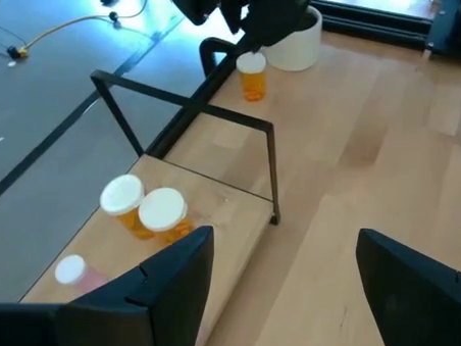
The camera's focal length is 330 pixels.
Prompt: To get to the white cap at (162, 210) in this view, which way must the white-capped pale yellow medicine bottle at (250, 61) slide, left or right?
A) left
B) right
Response: A)

Prompt: In this wrist-camera image, is the white-capped pale yellow medicine bottle at (250, 61) closer to the camera than the white cap at (162, 210) or farther from it?
A) closer
B) farther
Response: B)

Prompt: With respect to the image's vertical axis, is the white-capped pale yellow medicine bottle at (250, 61) displaced down or up from the white cap at (162, 210)?
A) up
B) down
Response: A)

Prompt: Does the white cap at (162, 210) span more than 1 inch in width?
A) No
B) Yes
Response: B)

